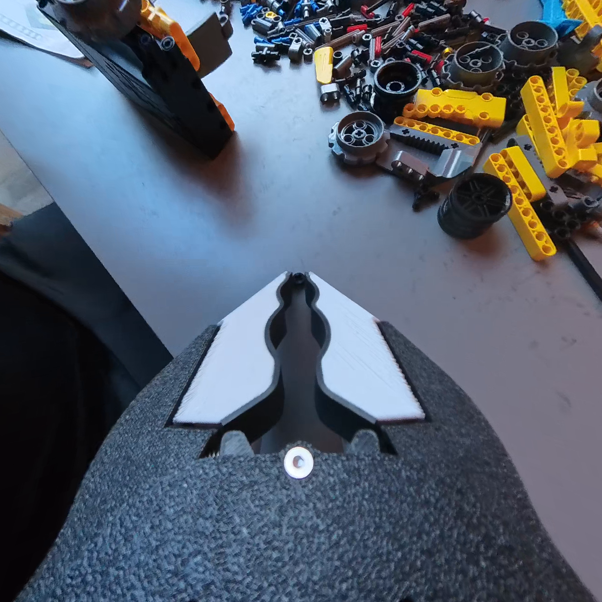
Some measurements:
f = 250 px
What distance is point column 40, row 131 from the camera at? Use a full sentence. Relative to the camera, point column 40, row 131 sits at a depth of 21.0 cm.
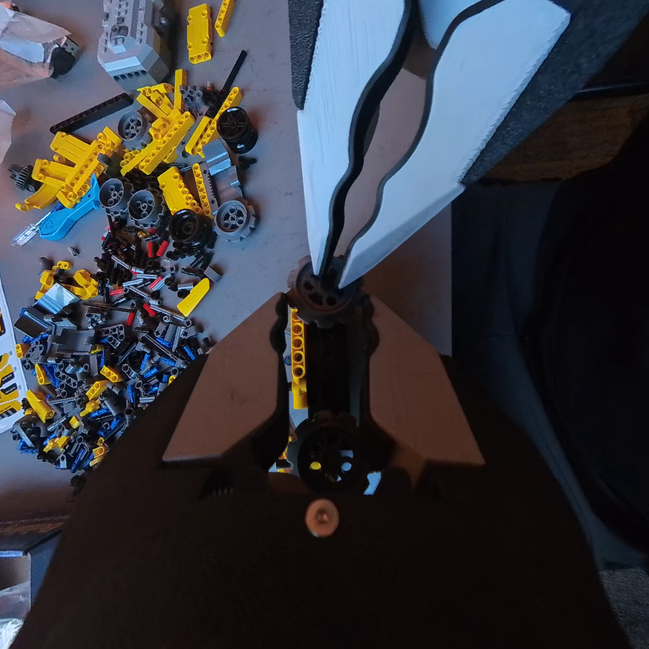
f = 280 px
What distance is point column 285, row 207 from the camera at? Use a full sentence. Relative to the camera, point column 285, row 207 sits at a depth of 24.9 cm.
